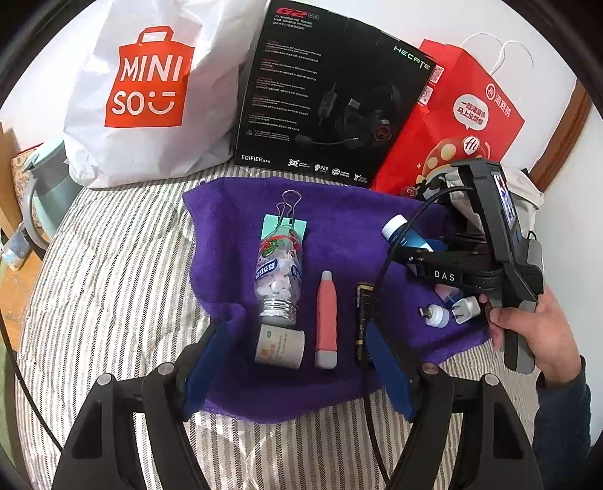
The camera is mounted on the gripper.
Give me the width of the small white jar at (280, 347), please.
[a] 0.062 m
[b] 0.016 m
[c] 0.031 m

c

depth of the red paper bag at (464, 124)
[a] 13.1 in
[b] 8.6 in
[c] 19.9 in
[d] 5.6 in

b

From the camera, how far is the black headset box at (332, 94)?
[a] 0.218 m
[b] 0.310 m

a

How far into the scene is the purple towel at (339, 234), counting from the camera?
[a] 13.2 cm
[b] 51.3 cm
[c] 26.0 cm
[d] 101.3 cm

c

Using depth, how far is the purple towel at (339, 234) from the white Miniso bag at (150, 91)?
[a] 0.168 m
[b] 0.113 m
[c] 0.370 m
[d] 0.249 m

d

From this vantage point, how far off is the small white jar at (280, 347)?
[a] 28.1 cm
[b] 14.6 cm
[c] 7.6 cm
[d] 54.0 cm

b

